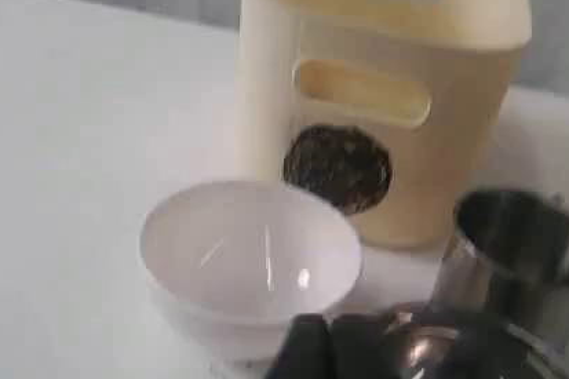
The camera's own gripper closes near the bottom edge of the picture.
The fingertips would draw even with the bowl near (241,255) after a forward move of 24.5cm.
The z-distance from the camera to the steel mug is 40.5cm.
For alignment with the bowl near (241,255), the direction of travel is left.
Measured left/right from the fingertips, the steel mug sits 12.1cm to the right.
